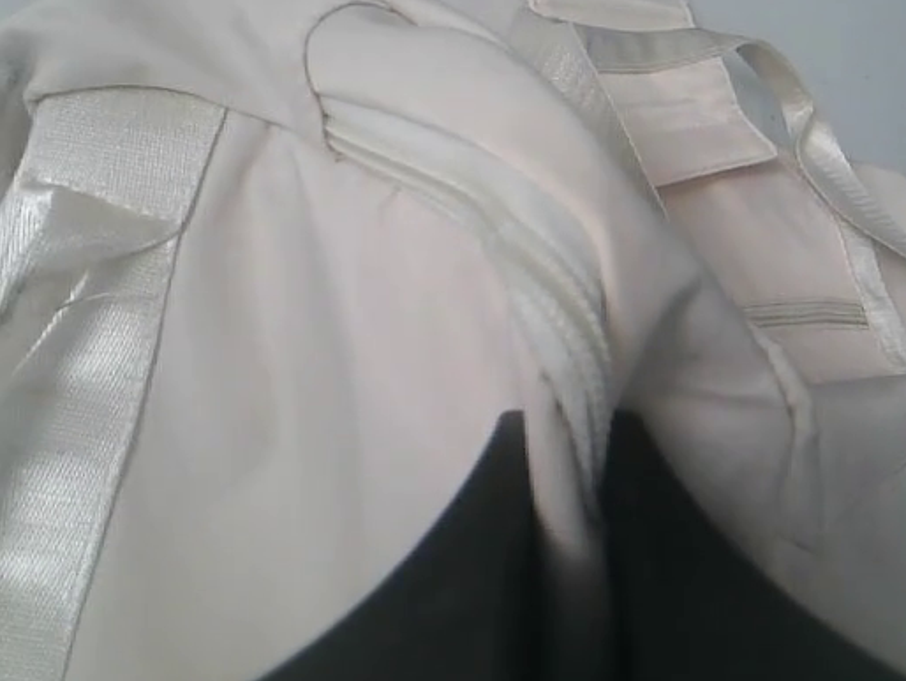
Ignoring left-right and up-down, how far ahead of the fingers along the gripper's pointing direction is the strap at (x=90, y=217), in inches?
3

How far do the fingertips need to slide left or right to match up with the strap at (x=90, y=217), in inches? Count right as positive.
-4

